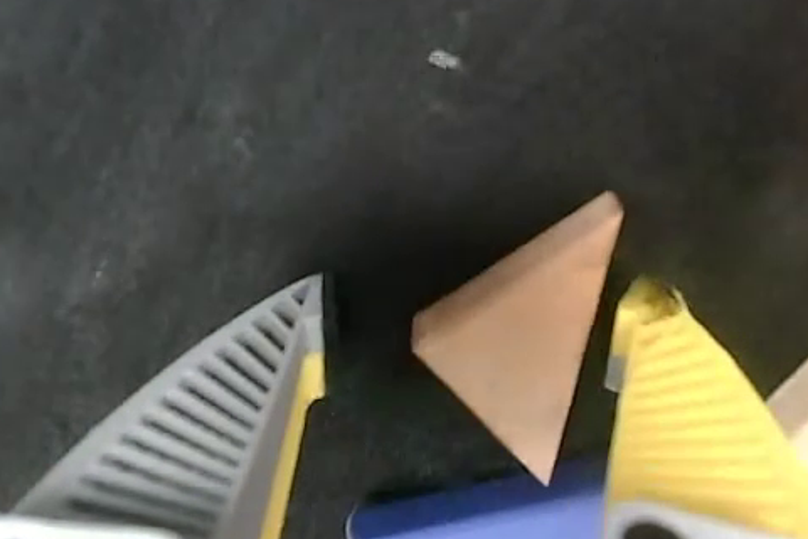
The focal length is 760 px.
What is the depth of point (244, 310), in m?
0.115
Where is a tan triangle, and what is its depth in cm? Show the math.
Location: (527, 325)
Endpoints: (441, 299), (587, 340)
Apparent span = √((587 - 441)² + (340 - 299)²) = 152 px
True span ≈ 2.2 cm
Depth = focal length × true span / apparent span = 760 × 2.2 / 152 = 11.0 cm
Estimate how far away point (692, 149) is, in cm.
10.7
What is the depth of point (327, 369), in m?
0.112
